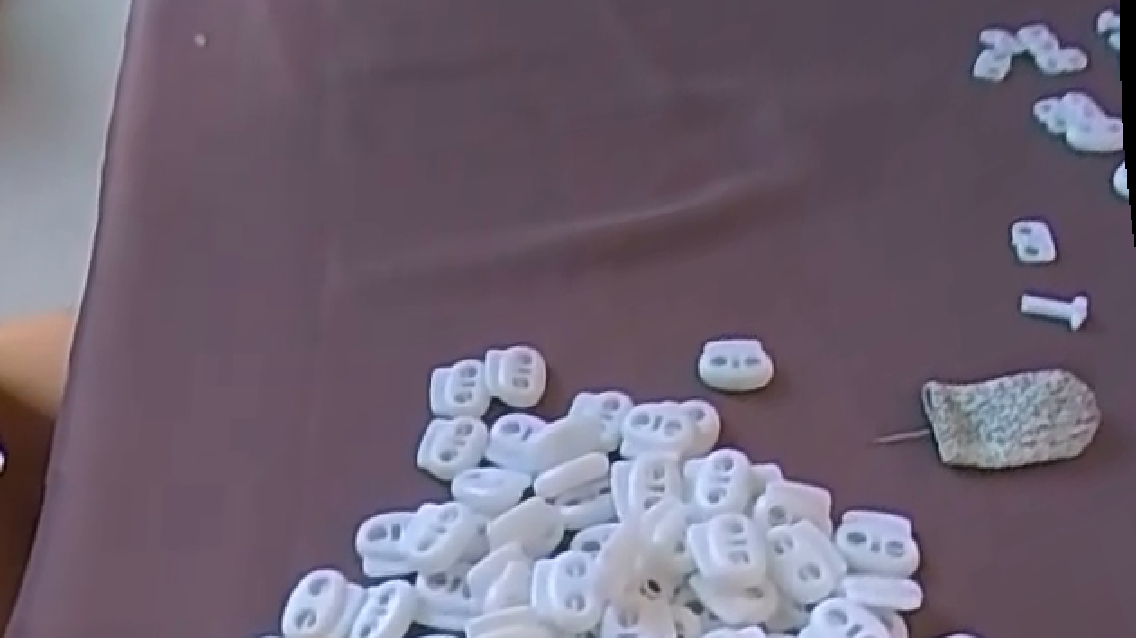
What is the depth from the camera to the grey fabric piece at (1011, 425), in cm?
33.2
